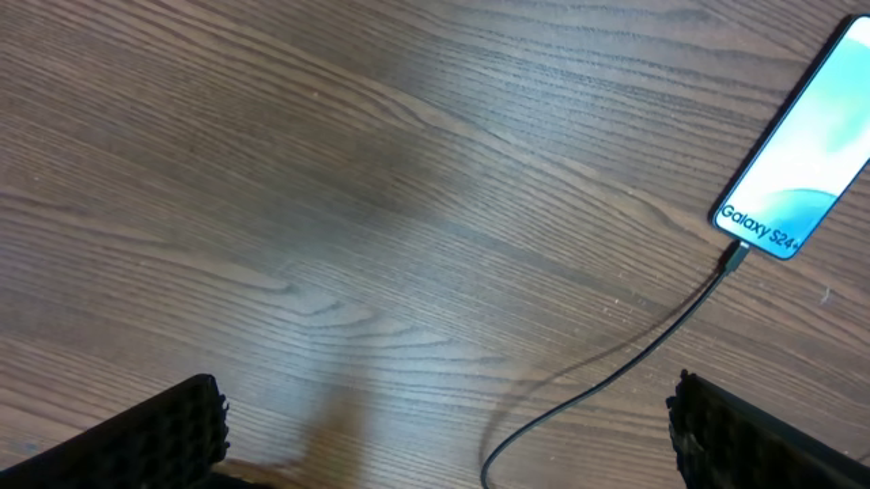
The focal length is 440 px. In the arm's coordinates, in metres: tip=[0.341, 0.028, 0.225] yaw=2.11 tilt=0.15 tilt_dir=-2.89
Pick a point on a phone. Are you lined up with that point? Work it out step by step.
Phone: at (808, 160)
Spot straight below the gripper: (420, 192)
Gap right in the image ~ 0.273 m
Gap up in the image ~ 0.028 m
Image right, in the arm's axes = (cos(yaw), sin(yaw)) = (cos(2.11), sin(2.11)) = (-0.513, 0.858)
Image up, in the arm's axes = (-sin(yaw), cos(yaw)) = (-0.858, -0.513)
Move = gap right * image right + gap up * image up = 0.273 * (-0.513, 0.858) + 0.028 * (-0.858, -0.513) = (-0.164, 0.220) m
New position = tip + move = (0.341, 0.028) + (-0.164, 0.220) = (0.177, 0.248) m
Distance to move = sqrt((-0.164)**2 + 0.220**2) = 0.274 m
Lined up (within 0.02 m)? 0.274 >= 0.02, so no
